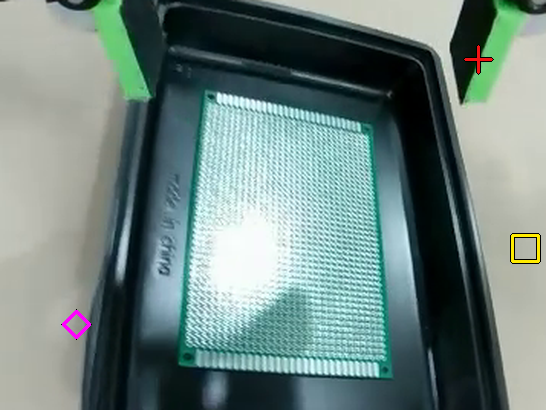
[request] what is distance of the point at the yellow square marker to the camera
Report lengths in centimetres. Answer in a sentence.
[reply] The point at the yellow square marker is at a depth of 24.8 centimeters.
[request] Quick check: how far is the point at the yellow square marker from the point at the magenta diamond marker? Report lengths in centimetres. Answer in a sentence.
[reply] The segment joining the point at the yellow square marker and the point at the magenta diamond marker has a length of 20.4 centimeters.
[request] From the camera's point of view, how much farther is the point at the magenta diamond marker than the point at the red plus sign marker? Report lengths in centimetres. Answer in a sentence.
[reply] The point at the magenta diamond marker sits deeper in the scene than the point at the red plus sign marker, by 6.0 centimeters.
